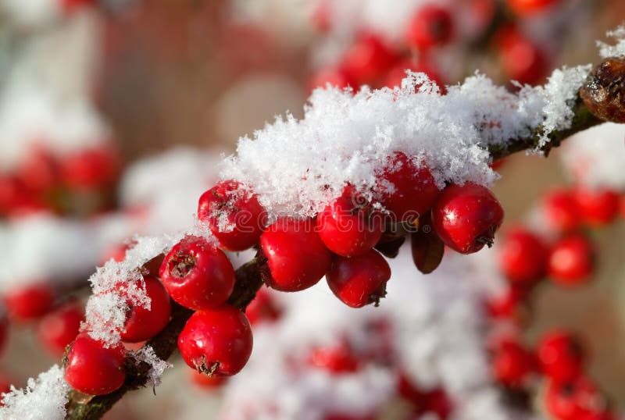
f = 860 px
Question: Estimate the distance between the camera and the cluster of red berry at (284, 264). Reply in plain English.
Answer: The cluster of red berry at (284, 264) lies at roughly 0.079 m from the camera.

Question: Estimate the distance between the camera and the branch at (162, 347). Reply in plain English.
Answer: The branch at (162, 347) lies at roughly 0.084 m from the camera.

Question: Estimate the distance between the camera and the berry with dark calyx at (198, 274). Reply in plain English.
Answer: The berry with dark calyx at (198, 274) lies at roughly 0.078 m from the camera.

Question: Estimate the distance between the camera and the red berry at (216, 341). Reply in plain English.
Answer: The red berry at (216, 341) lies at roughly 0.080 m from the camera.

Question: Estimate the distance between the camera and the surface at (410, 153). Reply in plain English.
Answer: The surface at (410, 153) lies at roughly 0.081 m from the camera.

Question: Estimate the distance between the camera and the surface at (477, 206). Reply in plain English.
Answer: The surface at (477, 206) lies at roughly 0.080 m from the camera.

Question: What is the depth value of the surface at (352, 190)? Reply in plain English.
Answer: From the viewpoint of this photo, the surface at (352, 190) is 0.080 m away.

Question: For this image, determine the depth of the surface at (261, 199). Reply in plain English.
Answer: The estimated depth of the surface at (261, 199) from the camera is 0.081 m.

